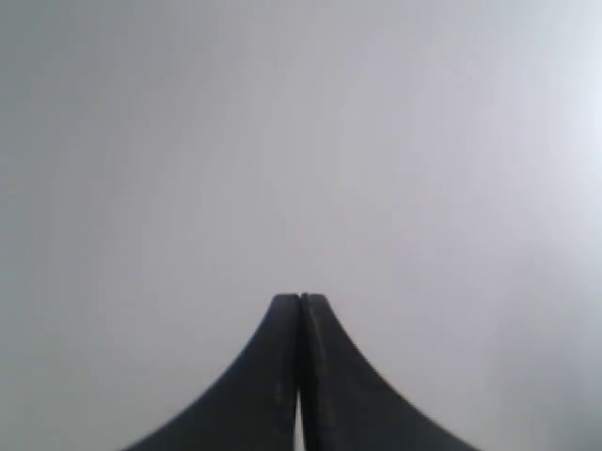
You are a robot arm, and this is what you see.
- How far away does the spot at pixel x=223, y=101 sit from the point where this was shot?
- 19 in
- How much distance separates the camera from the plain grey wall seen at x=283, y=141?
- 20 in
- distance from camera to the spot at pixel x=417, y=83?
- 20 in
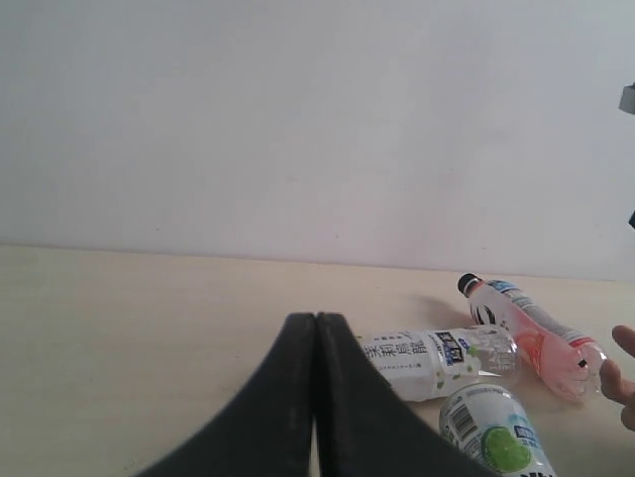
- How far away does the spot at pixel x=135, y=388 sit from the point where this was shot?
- 17 in
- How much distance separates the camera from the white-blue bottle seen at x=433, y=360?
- 18 in
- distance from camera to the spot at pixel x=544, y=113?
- 28 in
